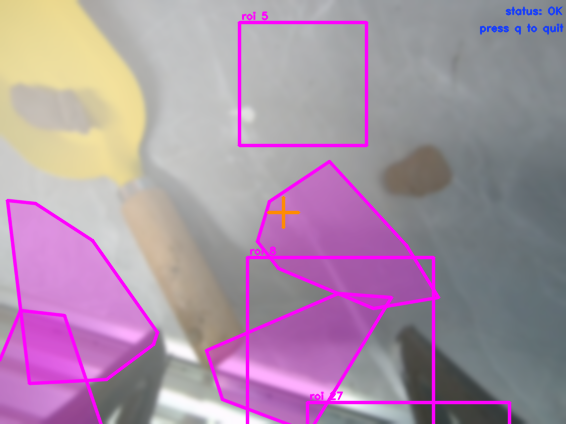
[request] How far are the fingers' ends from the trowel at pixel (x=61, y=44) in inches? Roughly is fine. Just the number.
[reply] 7
